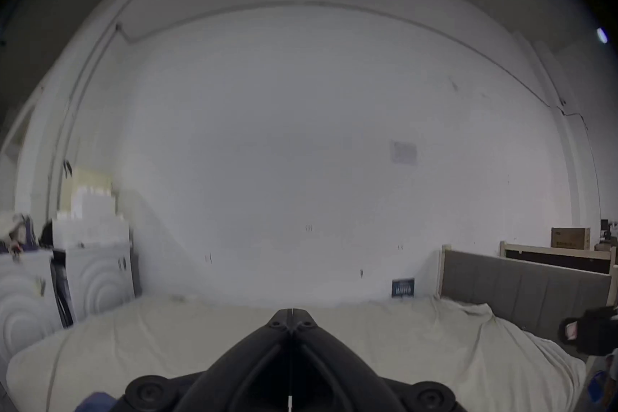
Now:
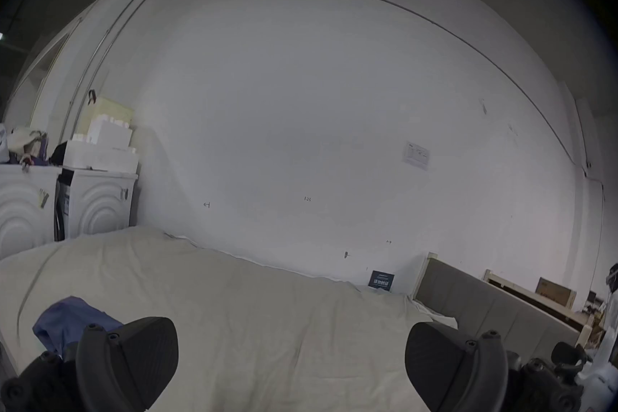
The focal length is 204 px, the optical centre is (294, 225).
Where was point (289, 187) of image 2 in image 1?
[288, 221]
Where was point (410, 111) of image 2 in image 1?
[384, 111]
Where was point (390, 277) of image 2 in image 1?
[411, 282]
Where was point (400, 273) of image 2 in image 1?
[419, 275]
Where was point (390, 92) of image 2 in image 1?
[361, 98]
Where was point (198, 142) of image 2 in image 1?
[184, 197]
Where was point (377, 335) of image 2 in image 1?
[418, 349]
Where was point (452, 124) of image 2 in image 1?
[428, 111]
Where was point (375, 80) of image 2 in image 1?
[343, 90]
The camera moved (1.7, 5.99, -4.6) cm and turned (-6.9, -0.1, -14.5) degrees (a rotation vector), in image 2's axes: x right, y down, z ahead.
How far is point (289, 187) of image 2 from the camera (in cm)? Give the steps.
Match in image 1: (288, 221)
Lens distortion: small
Without the rotation = (288, 221) rotated by (6.9, 0.1, 14.5) degrees = (293, 195)
Parallax in y = 195 − 187 = 8 px, too small to triangulate
Depth by eye ≈ 126.8 cm
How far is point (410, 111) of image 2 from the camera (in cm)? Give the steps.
Match in image 1: (384, 111)
Lens distortion: too large to triangulate
Depth by eye ≈ 118.6 cm
